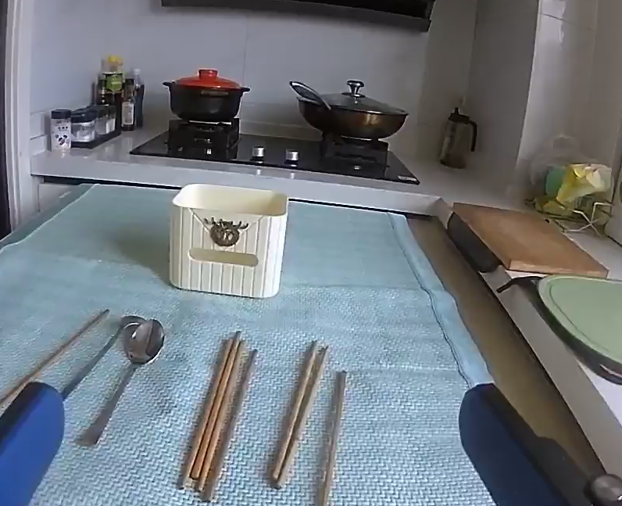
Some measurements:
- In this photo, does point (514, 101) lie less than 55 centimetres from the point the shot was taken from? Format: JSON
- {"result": false}
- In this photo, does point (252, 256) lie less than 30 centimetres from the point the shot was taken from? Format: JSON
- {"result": false}
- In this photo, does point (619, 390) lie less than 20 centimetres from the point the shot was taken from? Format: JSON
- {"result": false}
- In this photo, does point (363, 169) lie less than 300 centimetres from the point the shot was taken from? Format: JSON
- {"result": true}
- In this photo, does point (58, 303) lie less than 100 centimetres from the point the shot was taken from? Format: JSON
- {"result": true}
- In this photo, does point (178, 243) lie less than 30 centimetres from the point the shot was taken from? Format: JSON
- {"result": false}
